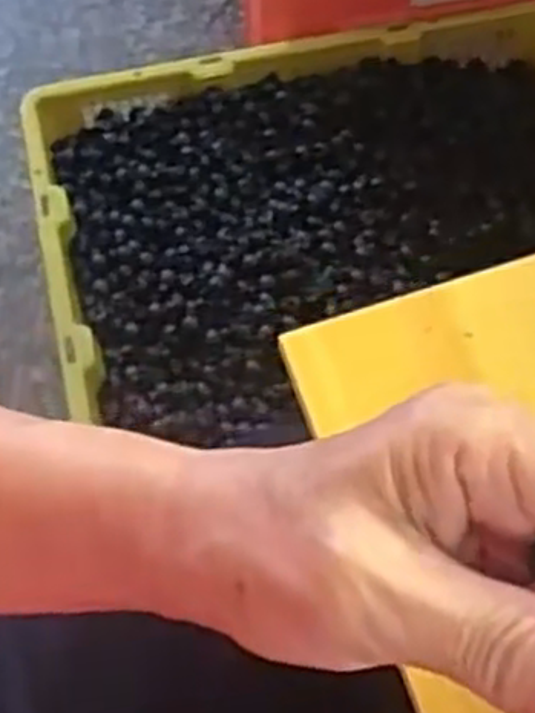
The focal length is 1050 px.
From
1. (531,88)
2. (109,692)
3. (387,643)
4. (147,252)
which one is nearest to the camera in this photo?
(387,643)

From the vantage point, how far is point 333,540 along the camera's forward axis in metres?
0.23

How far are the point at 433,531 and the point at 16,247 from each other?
86.2 centimetres

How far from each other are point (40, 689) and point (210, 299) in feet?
1.19

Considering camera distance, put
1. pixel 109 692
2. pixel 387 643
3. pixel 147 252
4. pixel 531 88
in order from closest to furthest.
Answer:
pixel 387 643
pixel 109 692
pixel 147 252
pixel 531 88

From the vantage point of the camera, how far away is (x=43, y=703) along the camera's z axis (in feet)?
1.57

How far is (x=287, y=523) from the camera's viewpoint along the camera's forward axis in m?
0.24

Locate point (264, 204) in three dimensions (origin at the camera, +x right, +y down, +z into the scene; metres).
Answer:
(-0.002, -0.120, 0.823)

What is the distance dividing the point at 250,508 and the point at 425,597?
0.159ft

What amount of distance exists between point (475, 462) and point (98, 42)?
1.05 m

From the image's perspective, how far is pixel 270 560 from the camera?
0.24 metres

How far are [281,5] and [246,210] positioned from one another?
0.21 meters

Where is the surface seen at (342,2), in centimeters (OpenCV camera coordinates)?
(6.3, -30.1, 86.6)

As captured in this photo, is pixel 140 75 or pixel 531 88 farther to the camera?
pixel 531 88

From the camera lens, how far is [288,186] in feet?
2.72

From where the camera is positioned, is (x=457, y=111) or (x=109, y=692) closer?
(x=109, y=692)

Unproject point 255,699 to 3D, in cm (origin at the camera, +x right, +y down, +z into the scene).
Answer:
(-0.4, 15.3, 50.2)

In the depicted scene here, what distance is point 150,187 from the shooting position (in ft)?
2.71

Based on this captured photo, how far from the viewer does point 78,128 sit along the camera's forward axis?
0.85 metres

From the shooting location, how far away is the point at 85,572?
11.40 inches

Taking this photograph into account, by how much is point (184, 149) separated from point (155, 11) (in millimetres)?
408

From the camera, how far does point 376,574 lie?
226 millimetres

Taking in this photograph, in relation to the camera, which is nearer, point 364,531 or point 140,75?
point 364,531
